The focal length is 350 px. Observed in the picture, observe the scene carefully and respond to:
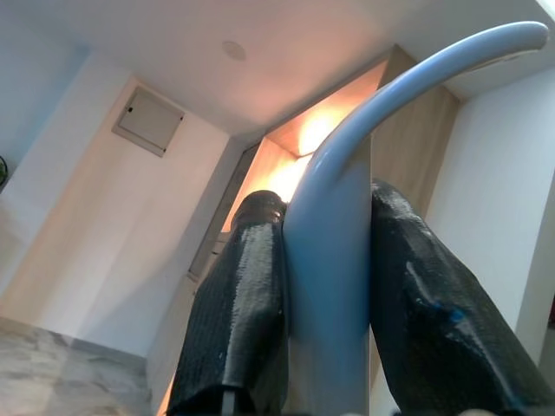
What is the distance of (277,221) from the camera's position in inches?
2.97

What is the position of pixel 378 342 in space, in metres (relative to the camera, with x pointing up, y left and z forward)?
(-0.031, -0.022, 0.076)

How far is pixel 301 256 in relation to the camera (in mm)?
74

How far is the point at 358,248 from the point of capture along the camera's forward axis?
0.075 metres

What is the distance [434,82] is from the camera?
68 mm

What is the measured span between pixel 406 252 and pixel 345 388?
36 mm

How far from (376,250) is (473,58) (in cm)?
4.2

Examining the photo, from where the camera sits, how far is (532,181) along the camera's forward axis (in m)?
0.832

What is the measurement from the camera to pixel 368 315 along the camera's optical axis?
79 mm

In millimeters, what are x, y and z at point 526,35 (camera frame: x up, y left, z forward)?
(31, -47, 66)

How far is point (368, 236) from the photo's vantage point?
0.077m

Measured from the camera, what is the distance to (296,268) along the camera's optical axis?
0.075m

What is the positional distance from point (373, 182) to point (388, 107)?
0.064 feet

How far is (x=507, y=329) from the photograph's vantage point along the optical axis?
0.061m

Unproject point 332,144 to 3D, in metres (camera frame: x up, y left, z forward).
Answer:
(0.012, -0.011, 0.073)

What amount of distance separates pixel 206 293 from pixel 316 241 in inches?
0.97

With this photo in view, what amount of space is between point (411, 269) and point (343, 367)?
0.099 feet

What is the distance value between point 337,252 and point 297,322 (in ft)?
0.060
